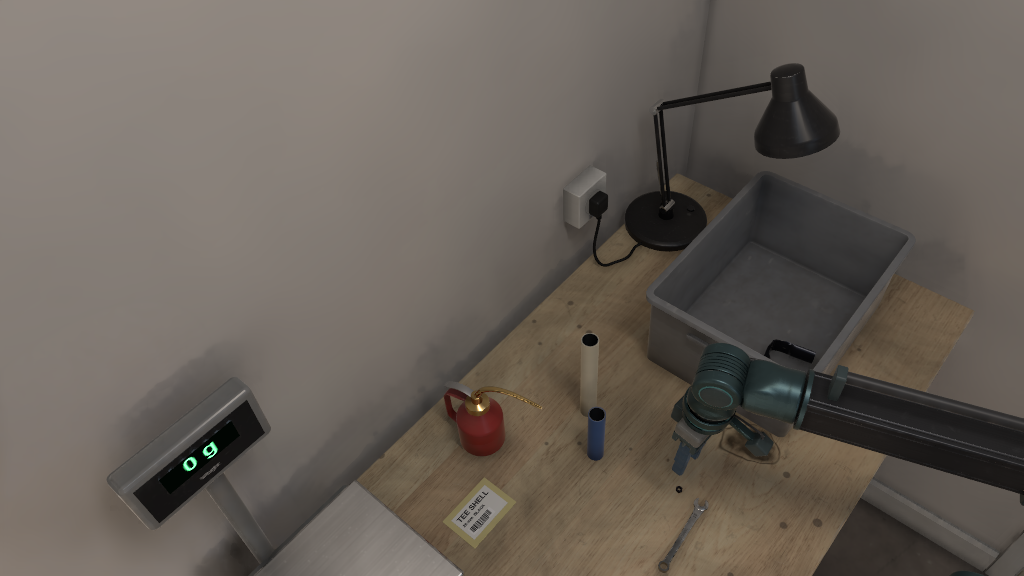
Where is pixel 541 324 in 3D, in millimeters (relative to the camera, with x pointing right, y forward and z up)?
(56, 1530, -69)

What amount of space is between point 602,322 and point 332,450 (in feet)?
1.805

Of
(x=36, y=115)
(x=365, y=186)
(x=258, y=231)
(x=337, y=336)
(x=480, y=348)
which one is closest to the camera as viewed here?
(x=36, y=115)

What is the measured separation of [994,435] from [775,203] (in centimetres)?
70.4

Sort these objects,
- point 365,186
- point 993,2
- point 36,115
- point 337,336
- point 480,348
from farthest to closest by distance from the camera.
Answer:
point 480,348
point 993,2
point 337,336
point 365,186
point 36,115

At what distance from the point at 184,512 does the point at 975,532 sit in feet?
6.155

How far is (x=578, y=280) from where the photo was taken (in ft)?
5.244

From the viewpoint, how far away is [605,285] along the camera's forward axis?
5.202 feet

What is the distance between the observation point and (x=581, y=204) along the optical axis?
1.481m

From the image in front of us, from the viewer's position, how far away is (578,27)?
4.175ft

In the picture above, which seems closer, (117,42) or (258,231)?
(117,42)

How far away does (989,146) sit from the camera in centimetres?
139.3

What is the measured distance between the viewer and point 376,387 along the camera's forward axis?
4.299ft

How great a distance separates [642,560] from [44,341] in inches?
33.93

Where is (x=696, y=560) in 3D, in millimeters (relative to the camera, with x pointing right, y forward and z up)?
(278, 1214, -411)

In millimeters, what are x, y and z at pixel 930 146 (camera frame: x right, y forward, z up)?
(762, 1466, 258)

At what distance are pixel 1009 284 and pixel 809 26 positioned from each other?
621 mm

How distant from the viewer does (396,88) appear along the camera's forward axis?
1.018 meters

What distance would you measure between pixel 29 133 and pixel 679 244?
120.0 cm

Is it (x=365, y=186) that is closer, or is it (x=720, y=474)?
(x=365, y=186)

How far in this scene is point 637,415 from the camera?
138.6cm

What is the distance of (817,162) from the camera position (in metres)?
1.651

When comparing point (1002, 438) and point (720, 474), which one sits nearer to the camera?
point (1002, 438)
